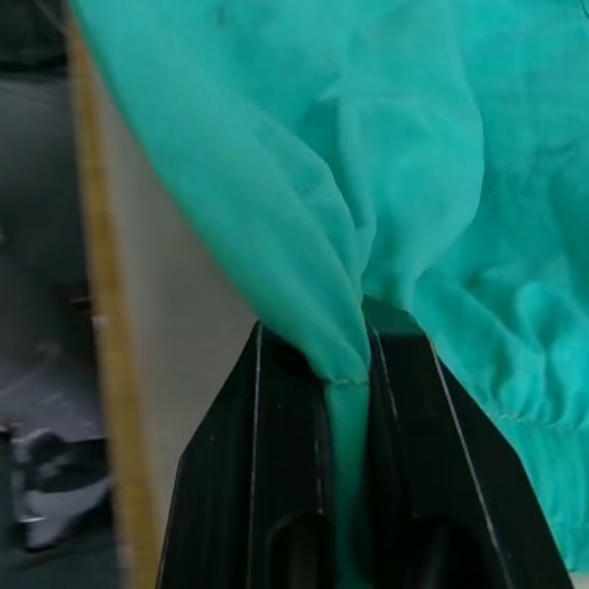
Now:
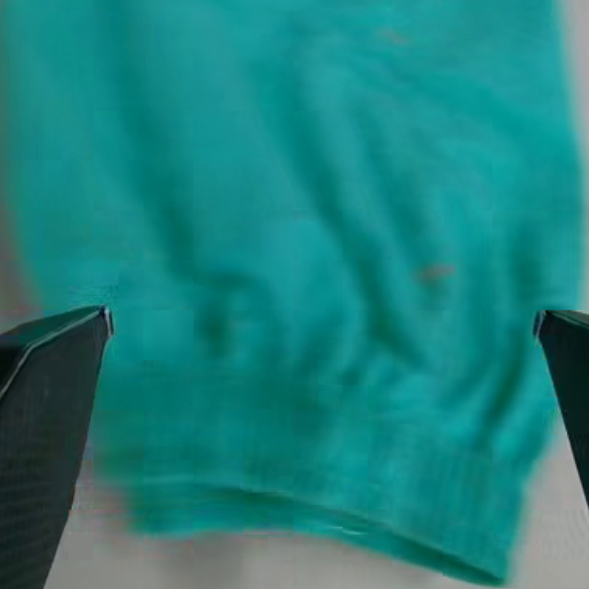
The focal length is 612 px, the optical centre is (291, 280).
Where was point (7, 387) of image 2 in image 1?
on the gripper
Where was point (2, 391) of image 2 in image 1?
on the gripper
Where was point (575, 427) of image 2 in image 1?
on the gripper
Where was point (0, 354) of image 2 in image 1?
on the gripper
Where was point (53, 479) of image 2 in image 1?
on the gripper
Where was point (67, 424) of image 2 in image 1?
on the gripper
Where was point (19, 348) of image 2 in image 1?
on the gripper
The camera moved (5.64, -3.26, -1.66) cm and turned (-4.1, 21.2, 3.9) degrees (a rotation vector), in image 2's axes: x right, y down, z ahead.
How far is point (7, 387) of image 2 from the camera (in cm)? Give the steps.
Match in image 1: it moves with the camera, so can't triangulate
Estimated depth ≈ 6.7 cm
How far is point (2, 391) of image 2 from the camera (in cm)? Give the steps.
Match in image 1: it moves with the camera, so can't triangulate
Estimated depth ≈ 6.6 cm
